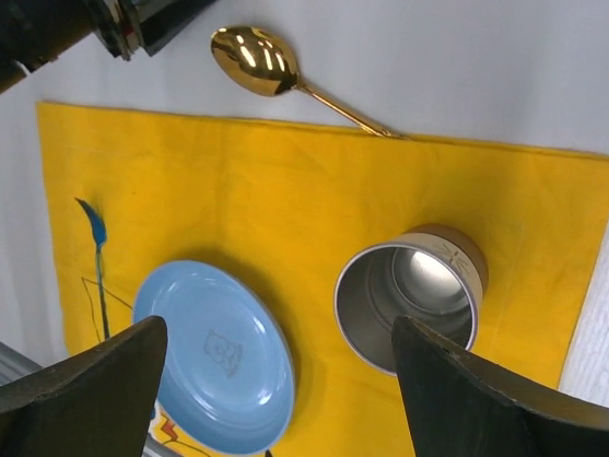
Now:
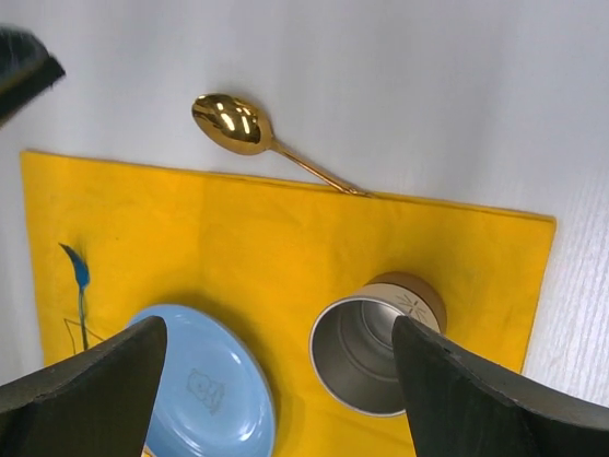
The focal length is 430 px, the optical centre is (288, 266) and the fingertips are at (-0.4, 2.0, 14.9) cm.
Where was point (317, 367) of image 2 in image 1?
[343, 328]
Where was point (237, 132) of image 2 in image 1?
[259, 69]
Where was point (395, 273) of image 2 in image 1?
[431, 225]
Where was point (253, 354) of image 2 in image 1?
[272, 315]
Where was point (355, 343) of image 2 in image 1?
[385, 303]
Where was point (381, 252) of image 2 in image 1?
[416, 201]
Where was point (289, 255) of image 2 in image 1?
[313, 206]
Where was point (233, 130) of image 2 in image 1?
[254, 67]
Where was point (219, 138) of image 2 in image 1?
[239, 76]
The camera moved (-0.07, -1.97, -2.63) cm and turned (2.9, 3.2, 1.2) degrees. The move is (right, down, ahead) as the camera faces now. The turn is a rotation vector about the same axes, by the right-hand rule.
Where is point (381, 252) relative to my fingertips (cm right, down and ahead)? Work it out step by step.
Match in image 1: (416, 201)
Lens distortion: small
Corrected for the turn = (416, 201) rotated by (-2.9, -3.2, -1.2) degrees = (388, 222)
Disparity in y = 222 − 252 = -30 px
Pixels from centre = 222 − 266 = -44 px
Depth = (focal length × move down − pixels from centre × move ahead) ÷ disparity = (430 × (-1.97) − (-44) × (-2.63)) ÷ (-30) = (-847.1 − 115.72) ÷ (-30) = -962.82 ÷ (-30) = 32.1 cm
Right of the camera = (x − centre x) × depth ÷ focal length = (381 − 288) × 32.1 ÷ 430 = 6.9 cm
Down from the camera = (y − centre y) × depth ÷ focal length = (252 − 266) × 32.1 ÷ 430 = -1.0 cm
From the fingertips = (right, down, depth) − fingertips = (6.9, -1.0, 32.1) − (-0.4, 2.0, 14.9) = (7.3, -3.0, 17.2) cm
Between the fingers? no
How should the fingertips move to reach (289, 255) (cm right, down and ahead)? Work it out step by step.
Match in image 1: (313, 206)
Lens distortion: small
Corrected for the turn = (313, 206) rotated by (-2.9, -3.2, -1.2) degrees = (288, 228)
Disparity in y = 228 − 255 = -27 px
Pixels from centre = 228 − 266 = -38 px
Depth = (focal length × move down − pixels from centre × move ahead) ÷ disparity = (430 × (-1.97) − (-38) × (-2.63)) ÷ (-27) = (-847.1 − 99.94) ÷ (-27) = -947.04 ÷ (-27) = 35.1 cm
Right of the camera = (x − centre x) × depth ÷ focal length = (289 − 288) × 35.1 ÷ 430 = 0.1 cm
Down from the camera = (y − centre y) × depth ÷ focal length = (255 − 266) × 35.1 ÷ 430 = -0.9 cm
From the fingertips = (right, down, depth) − fingertips = (0.1, -0.9, 35.1) − (-0.4, 2.0, 14.9) = (0.5, -2.9, 20.2) cm
Between the fingers? no
